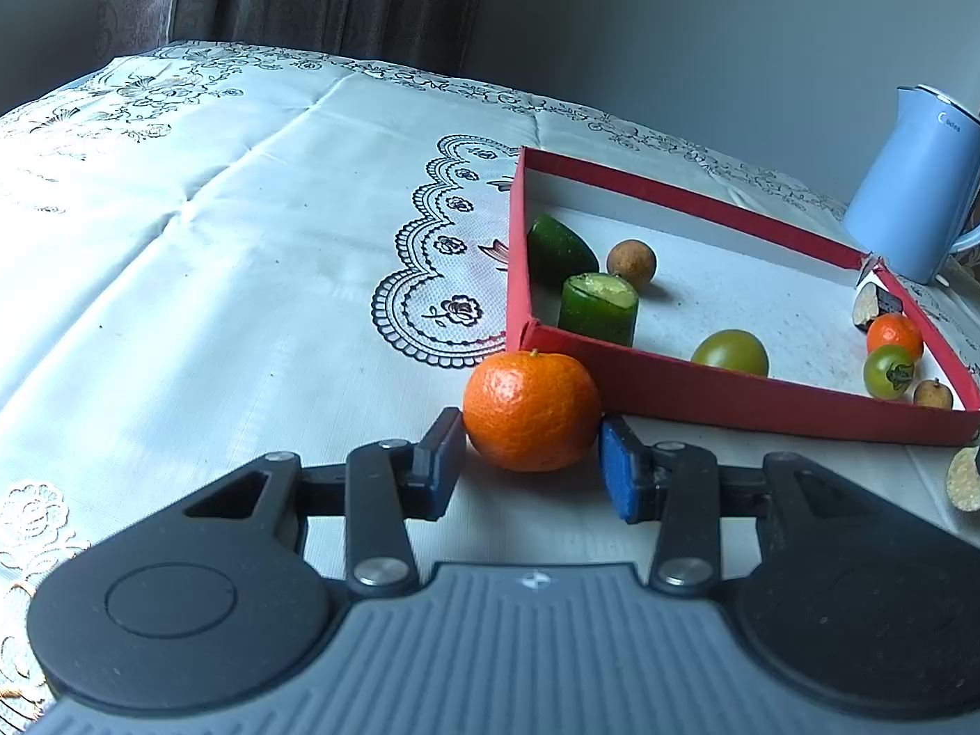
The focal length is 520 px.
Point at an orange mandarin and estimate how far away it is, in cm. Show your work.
Location: (532, 410)
Endpoints: (461, 411), (601, 411)
Span in pixels = 601 - 461 = 140 px
Real span: about 4.0 cm
Depth = focal length * real span / span in pixels = 520 * 4.0 / 140 = 14.9 cm
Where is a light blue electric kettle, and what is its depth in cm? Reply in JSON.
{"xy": [917, 188], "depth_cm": 48.2}
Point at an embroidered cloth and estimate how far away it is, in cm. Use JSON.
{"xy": [201, 246], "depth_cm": 20.3}
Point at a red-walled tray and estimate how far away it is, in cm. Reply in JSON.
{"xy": [744, 406], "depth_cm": 19.4}
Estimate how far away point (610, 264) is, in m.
0.269
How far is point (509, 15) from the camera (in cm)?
115.4
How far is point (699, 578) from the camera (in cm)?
5.9
